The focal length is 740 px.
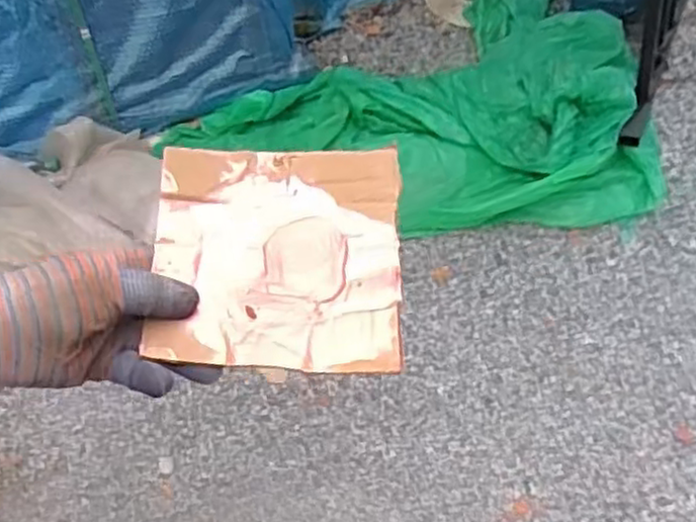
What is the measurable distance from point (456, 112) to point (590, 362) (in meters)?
0.59

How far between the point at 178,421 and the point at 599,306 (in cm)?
87.1

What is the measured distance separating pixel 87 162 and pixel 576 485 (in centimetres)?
110.1

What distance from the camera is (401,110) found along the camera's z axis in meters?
1.63

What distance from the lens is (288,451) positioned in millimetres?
1327

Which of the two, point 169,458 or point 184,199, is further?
point 169,458

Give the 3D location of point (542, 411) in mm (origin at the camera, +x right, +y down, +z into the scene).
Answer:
(359, 284, 1429)

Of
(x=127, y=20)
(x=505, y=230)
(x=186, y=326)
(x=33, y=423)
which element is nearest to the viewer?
(x=186, y=326)

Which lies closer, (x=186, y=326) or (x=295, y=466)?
(x=186, y=326)

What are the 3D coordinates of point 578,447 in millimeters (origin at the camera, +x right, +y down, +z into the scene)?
(415, 344, 1403)

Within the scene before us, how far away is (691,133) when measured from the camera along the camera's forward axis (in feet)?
5.99

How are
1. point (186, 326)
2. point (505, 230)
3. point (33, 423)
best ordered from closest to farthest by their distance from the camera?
point (186, 326)
point (33, 423)
point (505, 230)

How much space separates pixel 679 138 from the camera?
1812mm

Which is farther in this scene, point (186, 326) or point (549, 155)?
point (549, 155)

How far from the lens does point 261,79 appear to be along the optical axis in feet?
5.29

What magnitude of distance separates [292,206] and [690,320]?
131.9 cm

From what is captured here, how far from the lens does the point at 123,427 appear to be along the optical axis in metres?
1.30

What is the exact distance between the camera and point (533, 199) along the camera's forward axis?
1.59 meters

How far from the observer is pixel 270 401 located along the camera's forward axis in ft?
4.46

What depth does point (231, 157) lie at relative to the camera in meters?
0.48

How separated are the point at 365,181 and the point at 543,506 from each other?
1046 mm

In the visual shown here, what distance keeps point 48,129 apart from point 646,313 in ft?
4.18

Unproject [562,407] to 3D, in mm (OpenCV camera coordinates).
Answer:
(398, 277, 1439)
